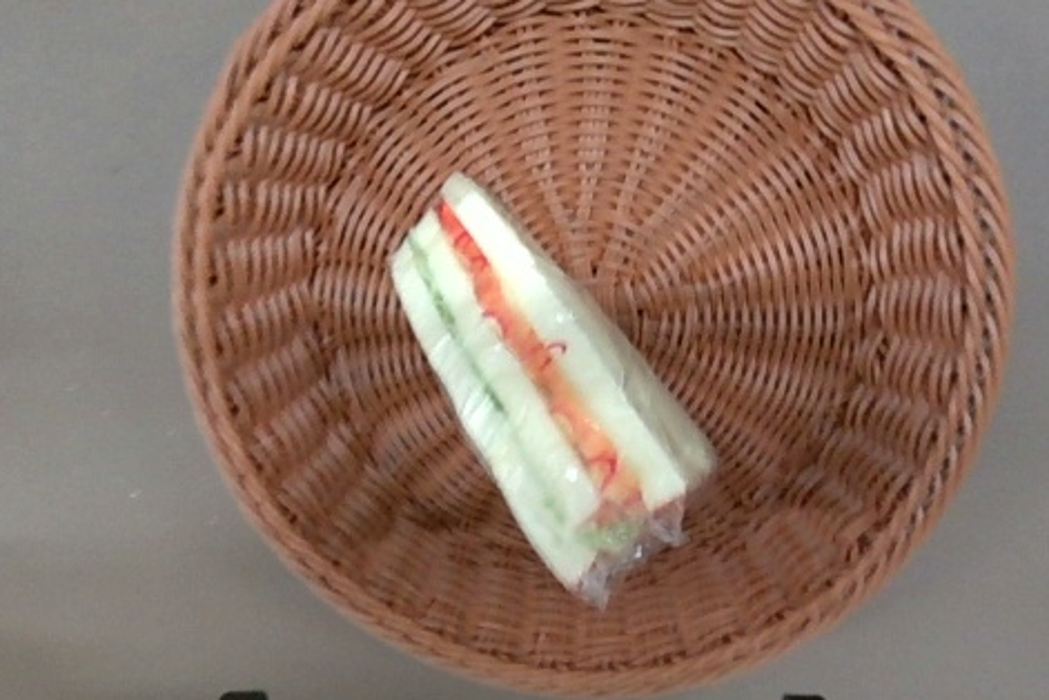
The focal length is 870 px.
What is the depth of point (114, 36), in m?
0.33
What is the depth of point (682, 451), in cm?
26.2
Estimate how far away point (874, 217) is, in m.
0.33
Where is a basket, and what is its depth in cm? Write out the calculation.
Position in the image: (858, 130)
Edge pixels: (177, 289), (1012, 289)
Apparent size = 1012 - 177 = 835 px
Real size ≈ 28.8 cm
Depth = focal length · real size / apparent size = 870 · 28.8 / 835 = 30.0 cm
